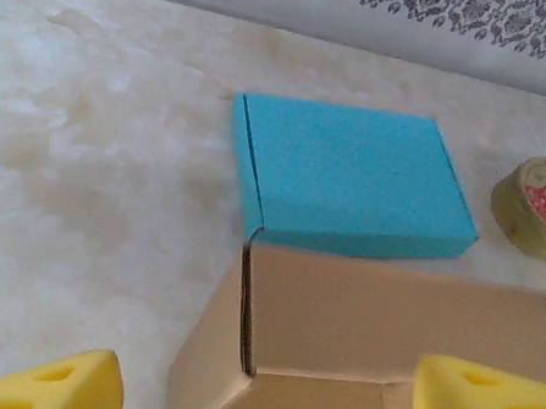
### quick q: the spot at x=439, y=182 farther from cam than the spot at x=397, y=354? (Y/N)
Y

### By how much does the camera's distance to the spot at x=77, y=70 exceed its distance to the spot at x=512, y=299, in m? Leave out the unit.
0.166

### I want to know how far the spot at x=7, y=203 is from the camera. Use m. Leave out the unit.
0.312

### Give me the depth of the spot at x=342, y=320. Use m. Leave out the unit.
0.182

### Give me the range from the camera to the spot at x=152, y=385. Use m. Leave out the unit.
0.288

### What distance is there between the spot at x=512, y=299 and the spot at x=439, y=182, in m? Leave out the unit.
0.215

